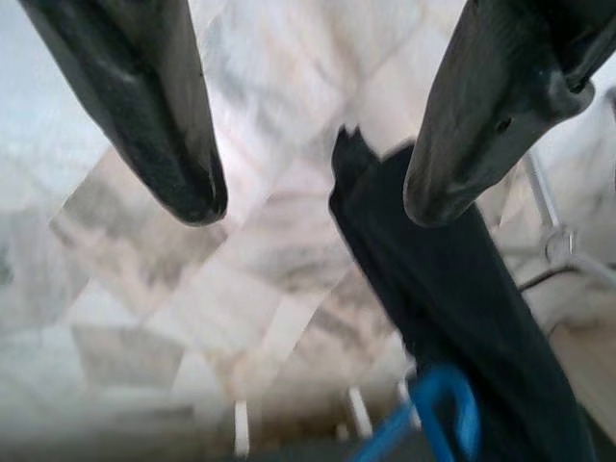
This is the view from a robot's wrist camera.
**Question:** Measure the straight-line distance from the spot at pixel column 311, row 185 to the spot at pixel column 422, row 21. I need it in centimetres. Round it. Leave out the unit.
**Answer:** 38

**Question:** Measure the straight-line distance from the spot at pixel column 376, row 17 to the spot at pixel column 503, row 200. I need it in centimetres. Round it. Leave out the unit.
**Answer:** 57

**Question:** Measure the straight-line distance from the spot at pixel column 146, row 136 to the spot at pixel column 486, row 137. I need it in centimetres. Round it. Leave out the unit.
**Answer:** 6

**Question:** At what distance from the camera does the spot at pixel column 486, row 137 appear? I need it in centimetres. Round it. Leave out the unit.
**Answer:** 7

**Question:** Who is nearer to the camera, the spot at pixel column 422, row 21 or the spot at pixel column 311, row 185?
**Answer:** spot at pixel column 422, row 21

**Question:** How far from the camera would you say the spot at pixel column 146, row 136 is? I need it in centimetres. Round it. Leave out the unit.
**Answer:** 6

**Question:** Estimate depth: the spot at pixel column 293, row 44. I need it in centimetres. Round it. Leave out the unit.
**Answer:** 68

**Question:** which is nearer, the spot at pixel column 503, row 200 or the spot at pixel column 376, row 17
**Answer:** spot at pixel column 376, row 17

